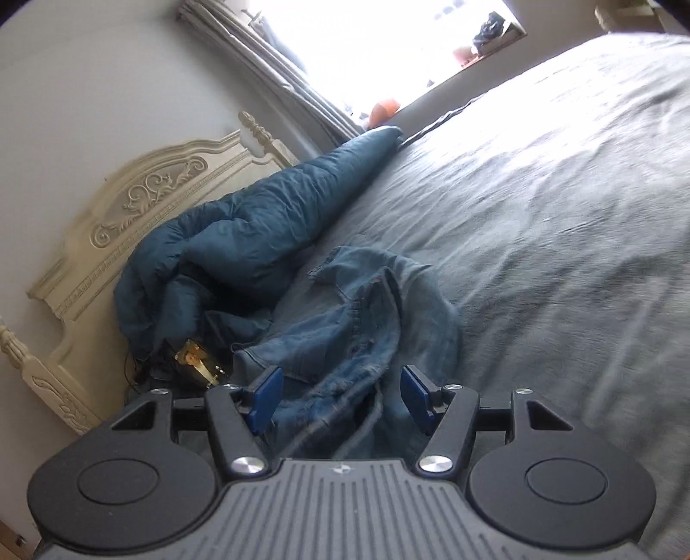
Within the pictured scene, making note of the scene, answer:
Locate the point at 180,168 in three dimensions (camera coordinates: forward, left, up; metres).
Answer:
(1.311, 0.783, 0.621)

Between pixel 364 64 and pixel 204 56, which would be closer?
pixel 204 56

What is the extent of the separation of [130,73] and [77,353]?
65.52 inches

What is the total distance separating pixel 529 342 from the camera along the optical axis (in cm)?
24.1

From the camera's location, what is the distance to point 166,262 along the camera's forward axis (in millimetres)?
877

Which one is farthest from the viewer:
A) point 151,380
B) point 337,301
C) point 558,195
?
point 151,380

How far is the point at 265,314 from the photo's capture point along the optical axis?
83.7 cm

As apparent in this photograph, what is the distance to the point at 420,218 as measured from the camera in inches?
24.12

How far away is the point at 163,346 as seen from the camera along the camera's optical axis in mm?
709

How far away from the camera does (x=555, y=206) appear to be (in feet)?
1.081

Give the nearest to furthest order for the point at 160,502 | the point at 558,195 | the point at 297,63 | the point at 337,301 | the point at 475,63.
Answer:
the point at 160,502 → the point at 558,195 → the point at 337,301 → the point at 475,63 → the point at 297,63

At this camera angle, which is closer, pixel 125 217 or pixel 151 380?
pixel 151 380

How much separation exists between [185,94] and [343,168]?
1275mm

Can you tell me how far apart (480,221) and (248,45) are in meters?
2.292

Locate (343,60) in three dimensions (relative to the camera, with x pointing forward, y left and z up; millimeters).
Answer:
(2029, 3, 1866)

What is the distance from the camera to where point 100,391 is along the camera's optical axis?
2.672 ft

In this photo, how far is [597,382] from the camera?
168 millimetres

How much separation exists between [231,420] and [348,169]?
1.180 meters

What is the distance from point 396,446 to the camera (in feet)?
0.835

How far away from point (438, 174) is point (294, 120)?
1669 mm

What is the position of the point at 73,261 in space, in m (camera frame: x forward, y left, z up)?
(0.869, 0.996, 0.134)

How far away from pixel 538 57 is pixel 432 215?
5.922ft

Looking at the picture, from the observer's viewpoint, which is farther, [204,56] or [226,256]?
[204,56]
